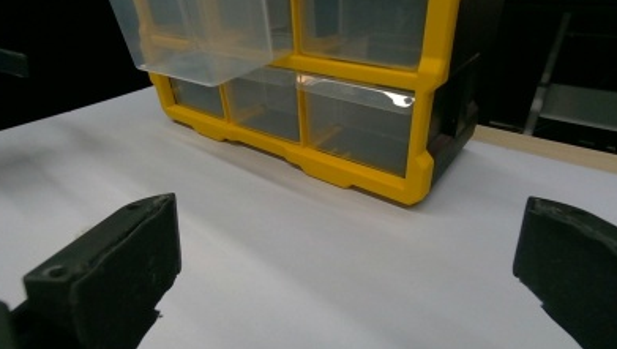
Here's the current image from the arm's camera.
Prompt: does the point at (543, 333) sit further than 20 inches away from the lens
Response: No.

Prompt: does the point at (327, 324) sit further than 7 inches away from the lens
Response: Yes.

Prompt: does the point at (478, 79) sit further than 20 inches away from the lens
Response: No.

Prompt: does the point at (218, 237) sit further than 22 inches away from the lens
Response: No.

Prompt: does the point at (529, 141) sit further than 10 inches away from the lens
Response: Yes.

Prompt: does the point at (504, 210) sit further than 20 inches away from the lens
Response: No.

